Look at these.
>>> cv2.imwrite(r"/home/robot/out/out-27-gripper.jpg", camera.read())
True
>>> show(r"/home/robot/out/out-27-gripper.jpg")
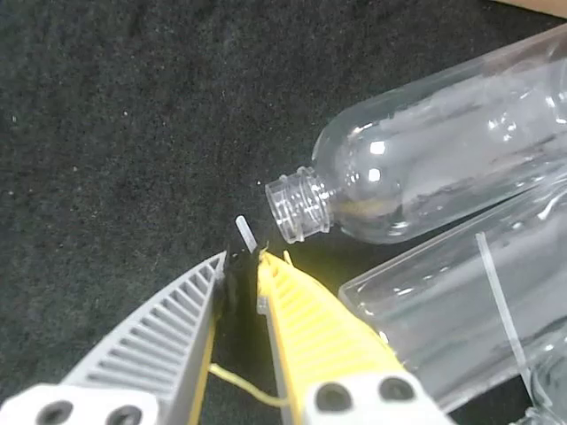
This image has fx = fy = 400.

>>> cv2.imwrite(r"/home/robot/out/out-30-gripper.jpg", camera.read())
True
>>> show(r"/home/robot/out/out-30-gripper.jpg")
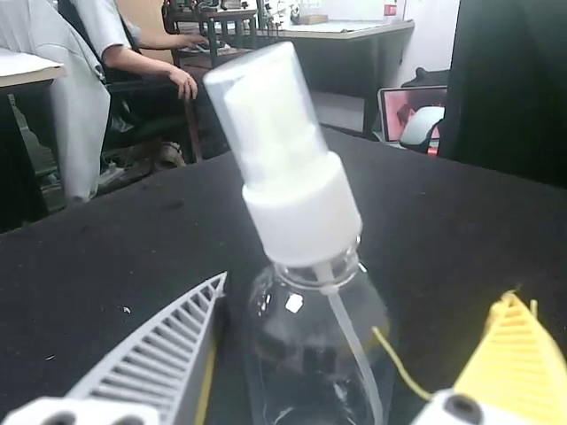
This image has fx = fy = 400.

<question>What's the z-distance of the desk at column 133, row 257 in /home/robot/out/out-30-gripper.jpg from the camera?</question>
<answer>Roughly 27.0 cm.</answer>
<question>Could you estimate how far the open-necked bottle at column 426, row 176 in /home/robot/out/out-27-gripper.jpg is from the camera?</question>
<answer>Roughly 14.0 cm.</answer>
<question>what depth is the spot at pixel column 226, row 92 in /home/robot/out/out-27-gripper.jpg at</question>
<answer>Roughly 14.8 cm.</answer>
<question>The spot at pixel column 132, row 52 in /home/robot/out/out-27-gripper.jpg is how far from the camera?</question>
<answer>Roughly 14.7 cm.</answer>
